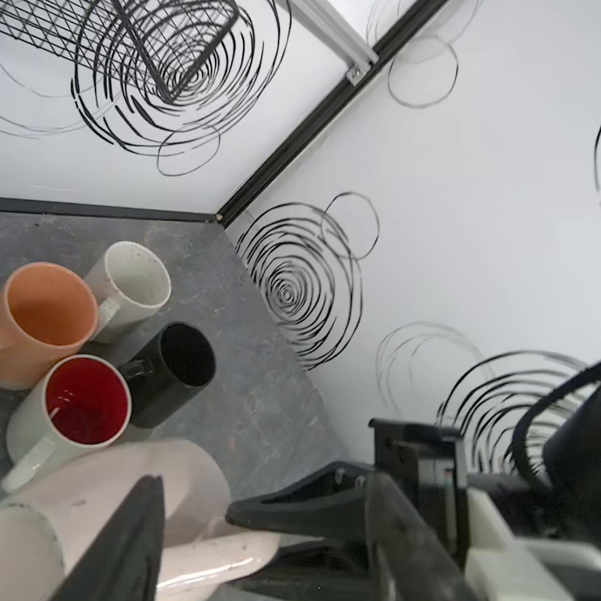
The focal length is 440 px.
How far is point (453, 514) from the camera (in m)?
0.19
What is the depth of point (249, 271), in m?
0.96
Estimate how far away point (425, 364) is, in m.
0.77
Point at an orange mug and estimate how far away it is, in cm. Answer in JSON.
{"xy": [40, 319], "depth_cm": 46.0}
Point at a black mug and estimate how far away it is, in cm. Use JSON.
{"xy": [175, 385], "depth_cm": 46.6}
